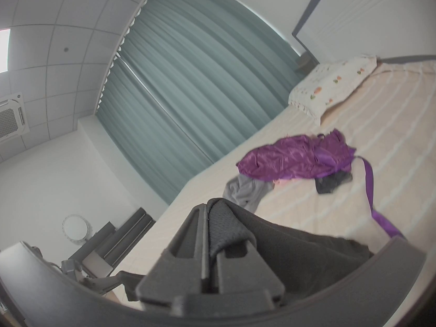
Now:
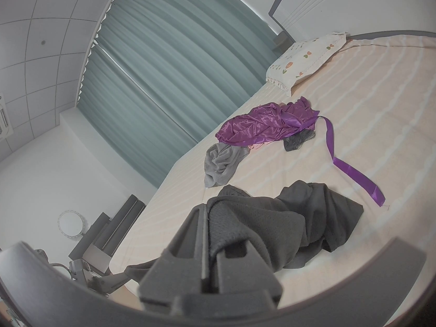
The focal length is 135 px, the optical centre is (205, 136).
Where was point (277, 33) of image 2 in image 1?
[300, 53]
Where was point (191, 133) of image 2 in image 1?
[207, 152]
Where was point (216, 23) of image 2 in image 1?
[238, 43]
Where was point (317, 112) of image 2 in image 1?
[353, 150]
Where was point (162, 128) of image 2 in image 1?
[177, 145]
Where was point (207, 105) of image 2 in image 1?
[225, 126]
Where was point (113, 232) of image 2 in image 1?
[116, 243]
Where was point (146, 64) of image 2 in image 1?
[166, 80]
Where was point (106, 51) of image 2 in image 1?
[128, 64]
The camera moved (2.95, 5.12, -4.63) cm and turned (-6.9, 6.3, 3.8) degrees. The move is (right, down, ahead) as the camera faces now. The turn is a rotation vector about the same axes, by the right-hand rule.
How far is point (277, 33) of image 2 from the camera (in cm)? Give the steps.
Same point in image 1: (300, 53)
Lens distortion: too large to triangulate
Estimated depth ≈ 110.1 cm
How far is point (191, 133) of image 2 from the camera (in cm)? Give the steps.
Same point in image 1: (207, 152)
Lens distortion: small
Corrected for the turn = (207, 152) rotated by (6.9, -6.3, -3.8) degrees = (193, 136)
Parallax in y = 136 - 133 = 3 px, too small to triangulate
Estimated depth ≈ 196.9 cm
